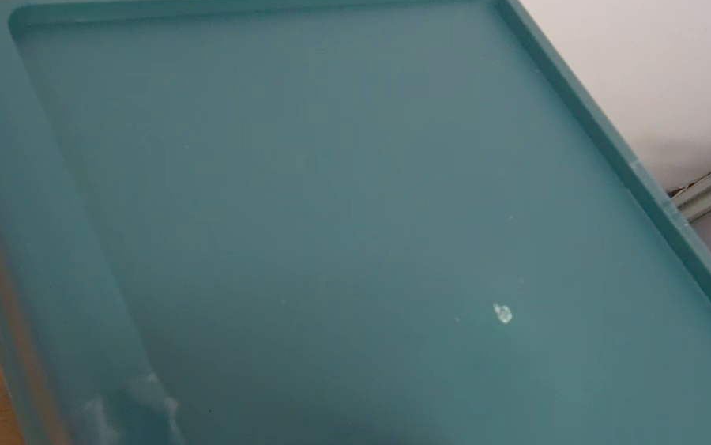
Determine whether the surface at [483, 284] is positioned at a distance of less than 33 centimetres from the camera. Yes
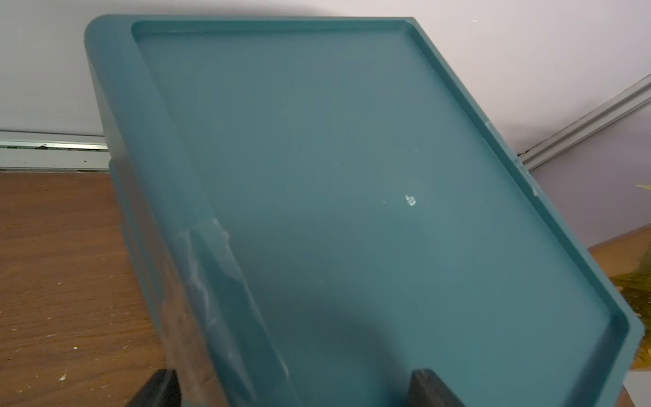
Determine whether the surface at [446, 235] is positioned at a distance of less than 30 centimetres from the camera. Yes
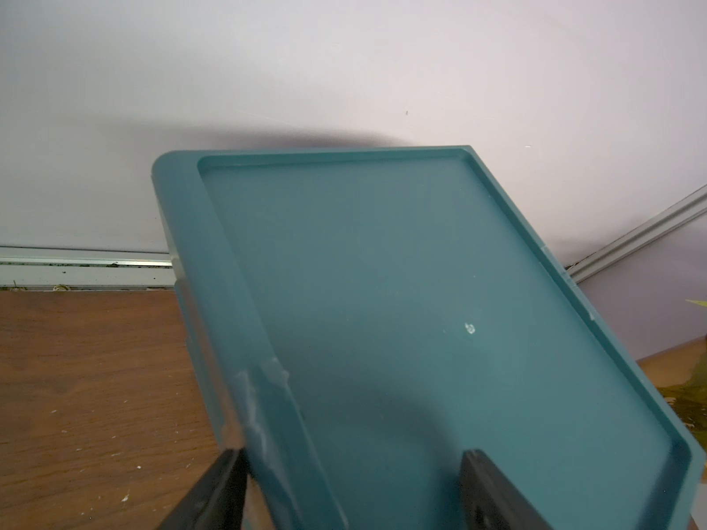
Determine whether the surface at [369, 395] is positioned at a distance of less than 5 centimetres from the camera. No
